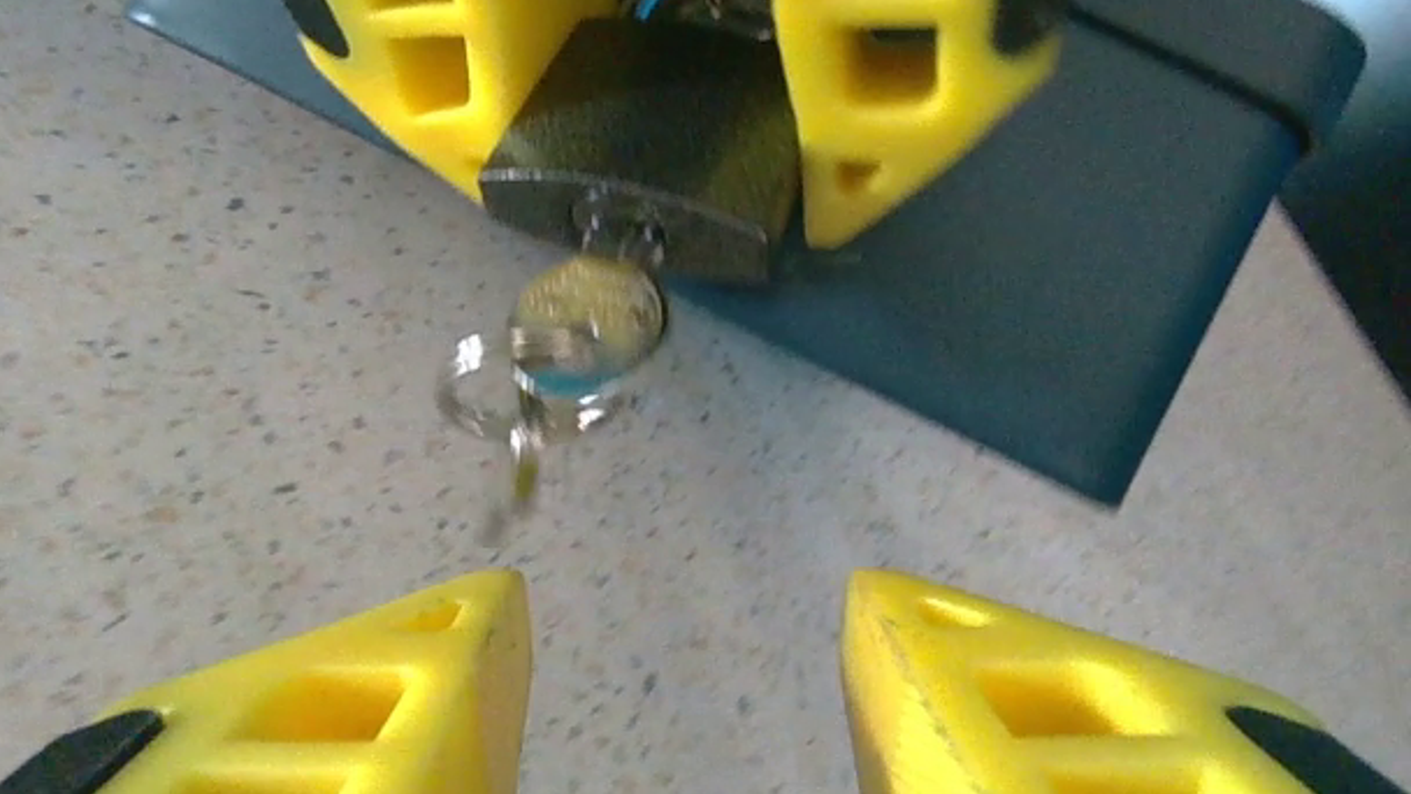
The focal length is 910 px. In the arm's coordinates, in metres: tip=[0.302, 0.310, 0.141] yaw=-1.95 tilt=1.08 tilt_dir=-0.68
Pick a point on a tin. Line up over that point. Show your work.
Tin: pixel (1087, 293)
Spot straight below the gripper: (385, 724)
Gap right in the image ≈ 0.054 m
Gap up in the image ≈ 0.044 m
Image right, in the arm's axes = (cos(yaw), sin(yaw)) = (cos(-1.95), sin(-1.95)) = (-0.370, -0.929)
Image up, in the arm's axes = (-sin(yaw), cos(yaw)) = (0.929, -0.370)
Move = gap right * image right + gap up * image up = 0.054 * (-0.370, -0.929) + 0.044 * (0.929, -0.370) = (0.021, -0.066) m
New position = tip + move = (0.302, 0.310) + (0.021, -0.066) = (0.323, 0.244) m
Distance to move = sqrt(0.021^2 + (-0.066)^2) = 0.069 m
Lined up already (within 0.02 m)? 0.069 >= 0.02, so no
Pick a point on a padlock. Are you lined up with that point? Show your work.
Padlock: pixel (646, 154)
Spot straight below the gripper: (385, 724)
Gap right in the image ≈ -0.014 m, ignoring height (the point only appears right of the landing spot because of the viewpoint)
Gap up in the image ≈ 0.042 m
Image right, in the arm's axes = (cos(yaw), sin(yaw)) = (cos(-1.95), sin(-1.95)) = (-0.370, -0.929)
Image up, in the arm's axes = (-sin(yaw), cos(yaw)) = (0.929, -0.370)
Move = gap right * image right + gap up * image up = -0.014 * (-0.370, -0.929) + 0.042 * (0.929, -0.370) = (0.044, -0.003) m
New position = tip + move = (0.302, 0.310) + (0.044, -0.003) = (0.346, 0.307) m
Distance to move = sqrt(0.044^2 + (-0.003)^2) = 0.044 m
Lined up (within 0.02 m)? 0.044 >= 0.02, so no
